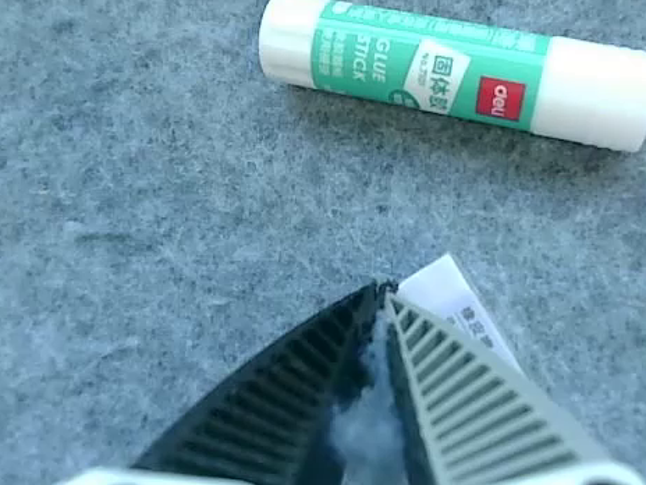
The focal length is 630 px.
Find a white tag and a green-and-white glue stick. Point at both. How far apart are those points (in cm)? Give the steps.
White tag: pixel (439, 286), depth ≈ 13.9 cm
Green-and-white glue stick: pixel (550, 87), depth ≈ 12.5 cm
Difference across the image ≈ 4.7 cm
Depth difference = 13.9 - 12.5 = 1.4 cm
Straight-line distance = sqrt(difference across the image^2 + depth difference^2) = sqrt(4.7^2 + 1.4^2) = 4.9 cm
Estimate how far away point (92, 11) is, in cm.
15.6
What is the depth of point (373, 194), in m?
0.143
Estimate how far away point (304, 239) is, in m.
0.144
